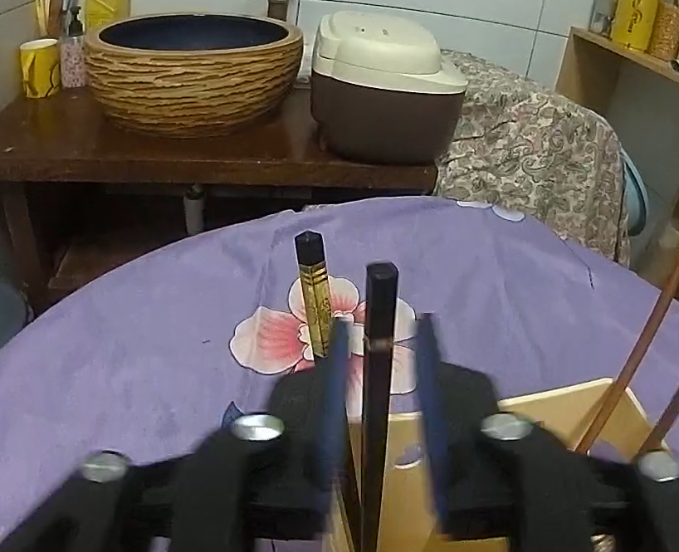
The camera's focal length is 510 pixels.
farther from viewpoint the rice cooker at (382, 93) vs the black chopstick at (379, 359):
rice cooker
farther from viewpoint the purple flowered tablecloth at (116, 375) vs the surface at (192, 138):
surface at (192, 138)
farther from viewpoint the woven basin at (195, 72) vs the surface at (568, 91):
surface at (568, 91)
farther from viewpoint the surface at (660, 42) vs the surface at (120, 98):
surface at (660, 42)
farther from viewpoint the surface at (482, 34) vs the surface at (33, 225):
surface at (482, 34)
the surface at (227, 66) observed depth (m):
0.665
